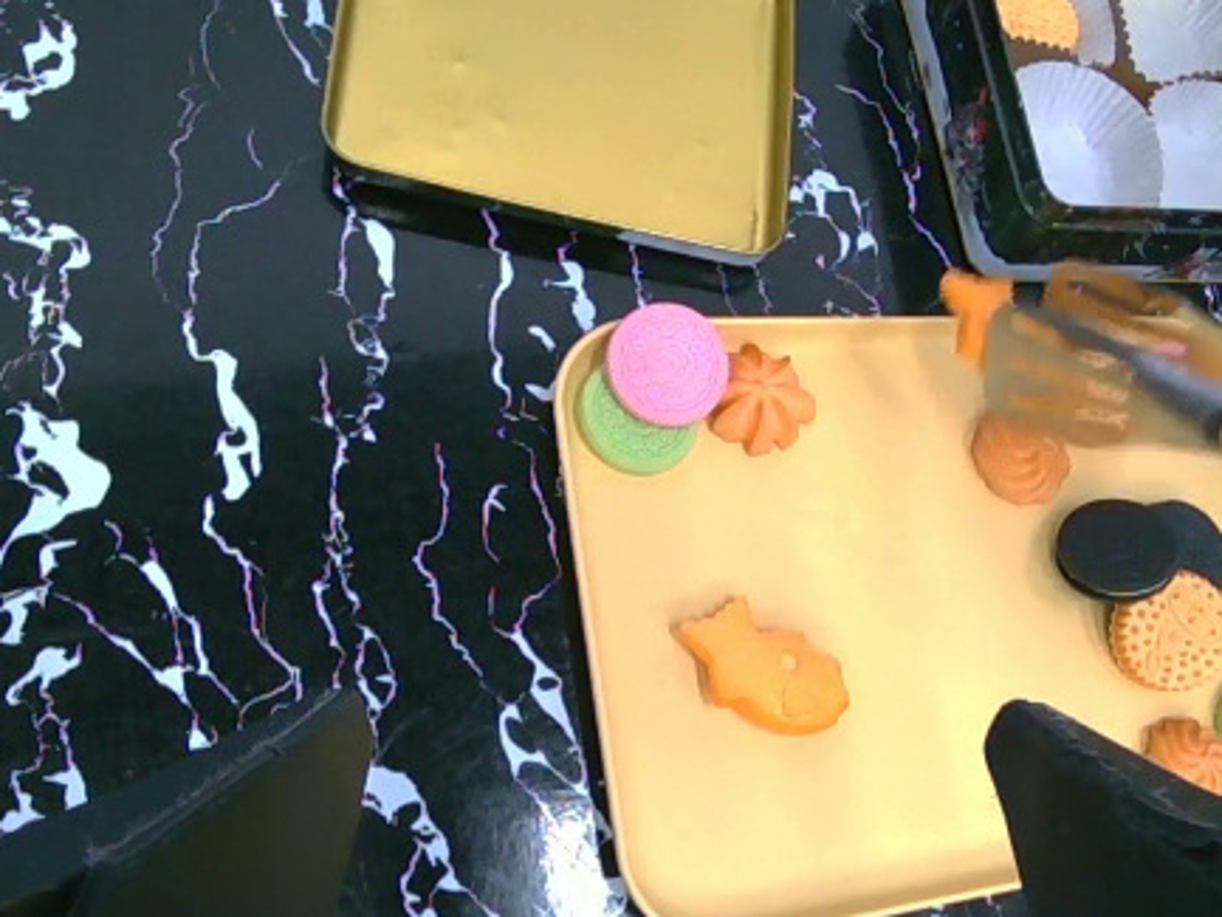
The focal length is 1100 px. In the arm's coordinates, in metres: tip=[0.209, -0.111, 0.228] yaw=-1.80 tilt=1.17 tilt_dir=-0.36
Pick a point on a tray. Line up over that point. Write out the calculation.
Tray: at (864, 537)
Spot straight below the gripper: (485, 830)
Gap right in the picture ~ 0.135 m
Gap up in the picture ~ 0.113 m
Picture right, in the arm's axes = (cos(yaw), sin(yaw)) = (cos(-1.80), sin(-1.80)) = (-0.227, -0.974)
Picture up, in the arm's axes = (-sin(yaw), cos(yaw)) = (0.974, -0.227)
Move = gap right * picture right + gap up * picture up = 0.135 * (-0.227, -0.974) + 0.113 * (0.974, -0.227) = (0.079, -0.157) m
Target = tip + move = (0.209, -0.111) + (0.079, -0.157) = (0.288, -0.268) m
Length of the move = sqrt(0.079**2 + (-0.157)**2) = 0.176 m
Lined up to begin with (within 0.02 m)? 0.176 >= 0.02, so no
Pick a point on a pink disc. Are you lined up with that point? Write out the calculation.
Pink disc: at (670, 359)
Spot straight below the gripper: (485, 830)
Gap right in the picture ~ 0.051 m
Gap up in the picture ~ 0.163 m
Picture right, in the arm's axes = (cos(yaw), sin(yaw)) = (cos(-1.80), sin(-1.80)) = (-0.227, -0.974)
Picture up, in the arm's axes = (-sin(yaw), cos(yaw)) = (0.974, -0.227)
Move = gap right * picture right + gap up * picture up = 0.051 * (-0.227, -0.974) + 0.163 * (0.974, -0.227) = (0.147, -0.087) m
Target = tip + move = (0.209, -0.111) + (0.147, -0.087) = (0.356, -0.198) m
Length of the move = sqrt(0.147**2 + (-0.087)**2) = 0.171 m
Lined up (within 0.02 m)? 0.171 >= 0.02, so no
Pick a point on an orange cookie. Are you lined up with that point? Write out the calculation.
Orange cookie: at (1172, 636)
Spot straight below the gripper: (485, 830)
Gap right in the picture ~ 0.258 m
Gap up in the picture ~ 0.081 m
Picture right, in the arm's axes = (cos(yaw), sin(yaw)) = (cos(-1.80), sin(-1.80)) = (-0.227, -0.974)
Picture up, in the arm's axes = (-sin(yaw), cos(yaw)) = (0.974, -0.227)
Move = gap right * picture right + gap up * picture up = 0.258 * (-0.227, -0.974) + 0.081 * (0.974, -0.227) = (0.020, -0.270) m
Target = tip + move = (0.209, -0.111) + (0.020, -0.270) = (0.229, -0.381) m
Length of the move = sqrt(0.020**2 + (-0.270)**2) = 0.271 m
Lined up (within 0.02 m)? 0.271 >= 0.02, so no
